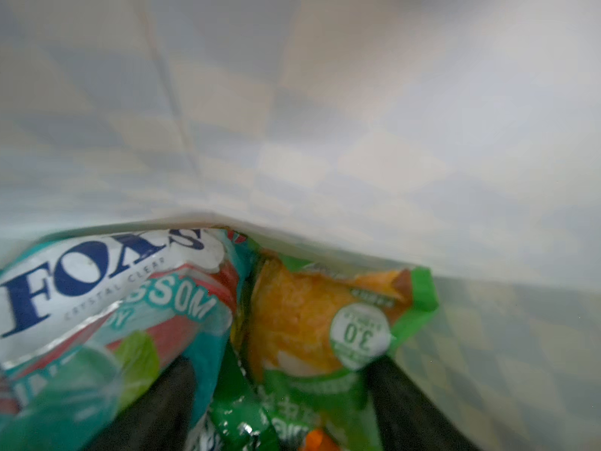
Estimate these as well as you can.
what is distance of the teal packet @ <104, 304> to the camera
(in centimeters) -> It's roughly 10.2 cm from the lens.
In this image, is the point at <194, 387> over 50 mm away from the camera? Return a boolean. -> true
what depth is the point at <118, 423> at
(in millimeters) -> I'd say 61 mm.
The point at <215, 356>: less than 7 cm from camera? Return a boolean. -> false
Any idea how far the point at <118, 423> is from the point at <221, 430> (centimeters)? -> Estimated: 7.2 cm.
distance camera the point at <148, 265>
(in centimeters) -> Maybe 11.0 cm.
